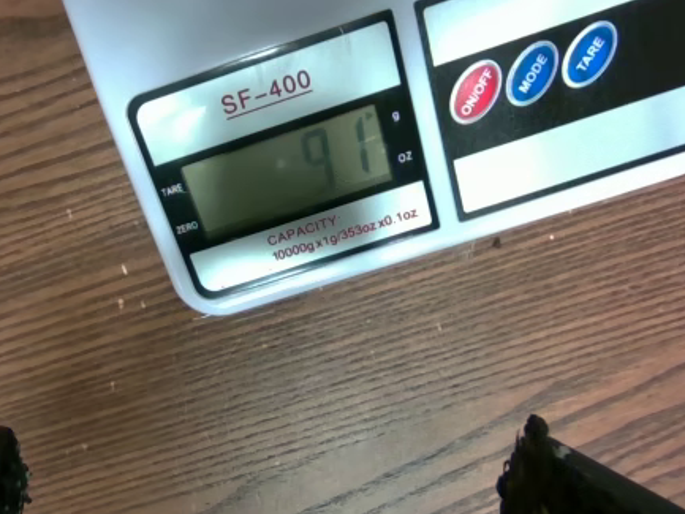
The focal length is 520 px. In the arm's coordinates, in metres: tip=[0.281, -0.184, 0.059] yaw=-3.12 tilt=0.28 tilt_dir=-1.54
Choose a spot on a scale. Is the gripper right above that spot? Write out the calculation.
Scale: pixel (356, 127)
Where the gripper would land: (274, 345)
Offset right in the image ≈ 0.020 m
Offset up in the image ≈ 0.065 m
Image right, in the arm's axes = (cos(yaw), sin(yaw)) = (cos(-3.12), sin(-3.12)) = (-1.000, -0.022)
Image up, in the arm's axes = (-sin(yaw), cos(yaw)) = (0.022, -1.000)
Move = offset right · image right + offset up · image up = 0.020 · (-1.000, -0.022) + 0.065 · (0.022, -1.000) = (-0.019, -0.065) m
New position = tip + move = (0.281, -0.184) + (-0.019, -0.065) = (0.262, -0.249) m
Length of the move = √((-0.019)² + (-0.065)²) = 0.068 m
Lined up (within 0.02 m)? 0.068 ≥ 0.02, so no
